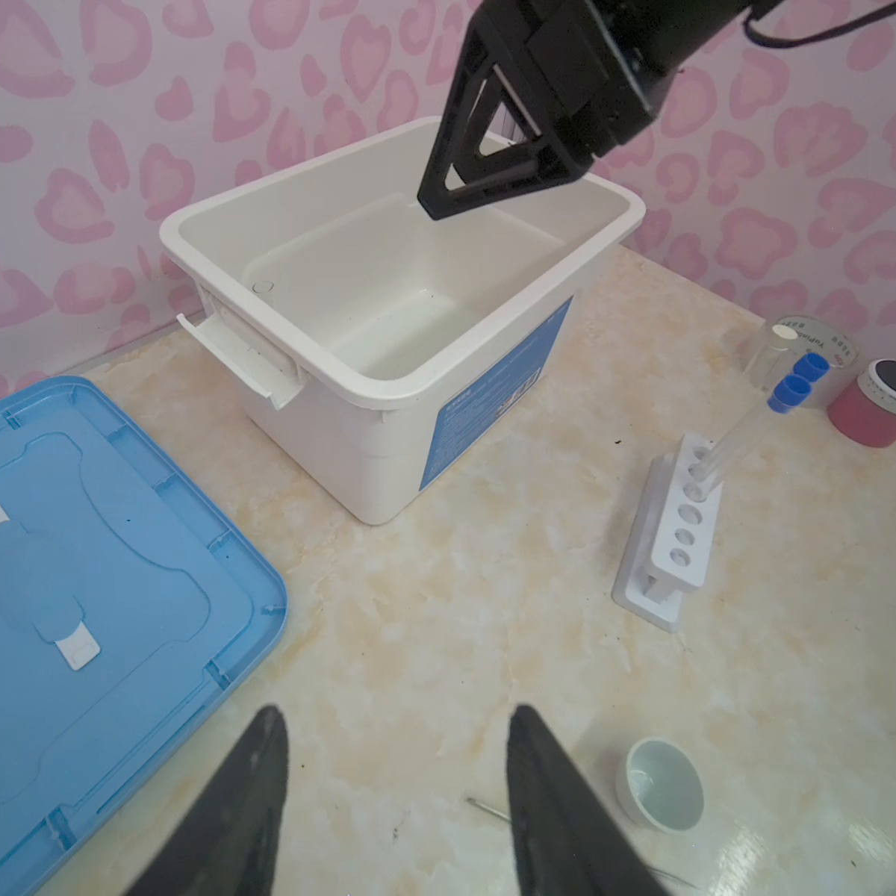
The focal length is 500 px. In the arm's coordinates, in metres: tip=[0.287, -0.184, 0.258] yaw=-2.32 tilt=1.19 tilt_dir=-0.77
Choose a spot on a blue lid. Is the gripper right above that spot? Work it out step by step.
Blue lid: at (5, 543)
Where the gripper would land: (364, 856)
Error right in the picture ≈ -0.275 m
Error up in the picture ≈ 0.178 m
Picture right, in the arm's axes = (cos(yaw), sin(yaw)) = (cos(-2.32), sin(-2.32)) = (-0.681, -0.732)
Picture up, in the arm's axes = (-sin(yaw), cos(yaw)) = (0.732, -0.681)
Move = error right × picture right + error up × picture up = -0.275 × (-0.681, -0.732) + 0.178 × (0.732, -0.681) = (0.318, 0.080) m
Target = tip + move = (0.287, -0.184) + (0.318, 0.080) = (0.605, -0.104) m
Distance to move = √(0.318² + 0.080²) = 0.328 m
Lined up (within 0.02 m)? 0.328 ≥ 0.02, so no
